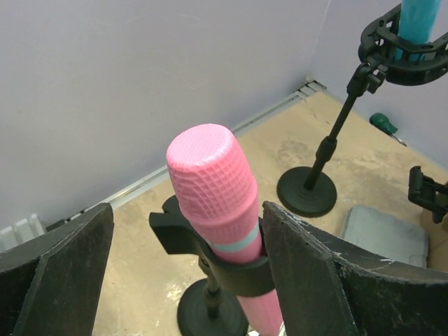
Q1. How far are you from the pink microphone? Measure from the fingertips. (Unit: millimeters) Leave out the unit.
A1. 27

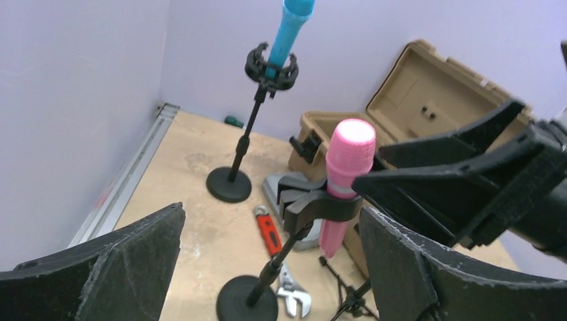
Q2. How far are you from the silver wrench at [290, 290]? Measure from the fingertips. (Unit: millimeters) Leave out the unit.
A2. 447

